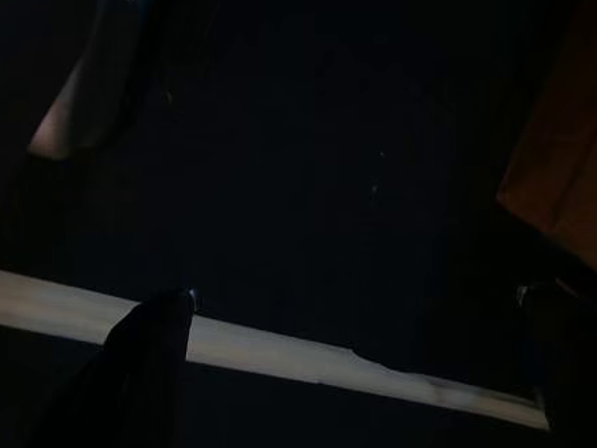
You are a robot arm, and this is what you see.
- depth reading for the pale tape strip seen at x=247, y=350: 15.8 inches
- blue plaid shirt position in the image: No blue plaid shirt in view
